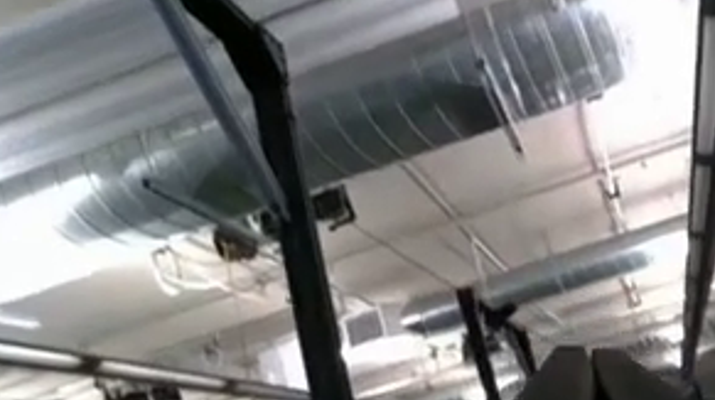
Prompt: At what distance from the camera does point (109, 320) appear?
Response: about 169.7in

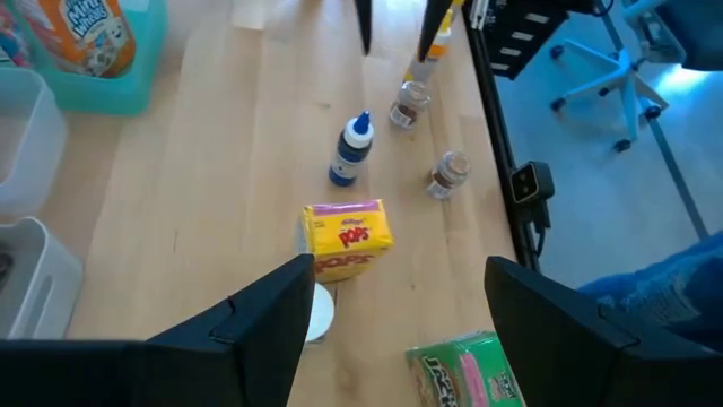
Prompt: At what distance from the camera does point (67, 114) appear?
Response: about 15.5in

